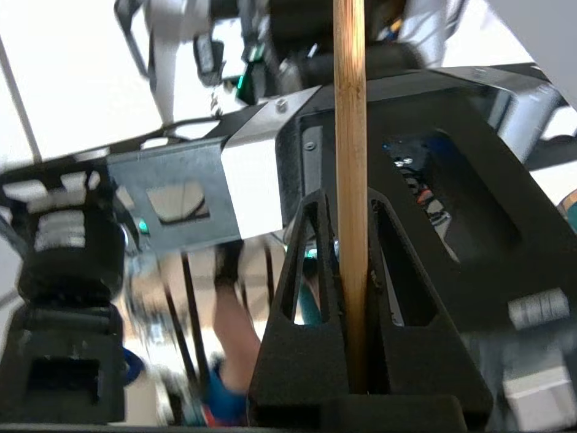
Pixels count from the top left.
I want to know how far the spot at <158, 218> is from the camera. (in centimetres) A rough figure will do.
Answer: 44 cm.
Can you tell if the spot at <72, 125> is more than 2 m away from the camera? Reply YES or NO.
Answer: NO.
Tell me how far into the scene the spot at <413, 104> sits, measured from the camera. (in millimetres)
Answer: 397 mm.
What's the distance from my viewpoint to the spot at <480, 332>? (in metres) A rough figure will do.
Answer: 0.23 m.
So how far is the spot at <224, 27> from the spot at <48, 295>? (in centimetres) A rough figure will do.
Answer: 51 cm.
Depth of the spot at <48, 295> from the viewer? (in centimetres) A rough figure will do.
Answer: 35 cm.
